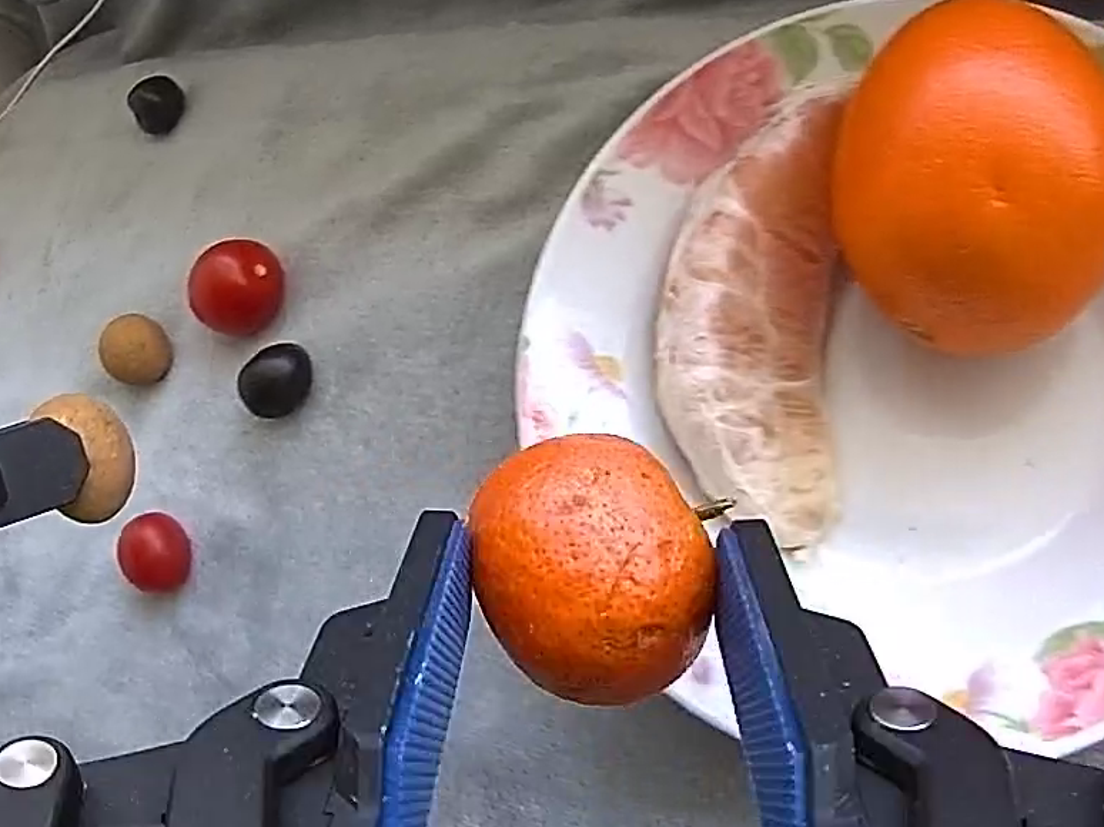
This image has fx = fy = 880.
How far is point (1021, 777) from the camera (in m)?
0.07
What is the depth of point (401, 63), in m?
0.30
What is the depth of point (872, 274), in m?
0.17
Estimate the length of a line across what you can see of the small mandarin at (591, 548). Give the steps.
True span ≈ 3.9 cm
Opposite edges: (580, 434), (607, 708)
Span in the image = sqrt((607 - 580)^2 + (708 - 434)^2) = 275 px
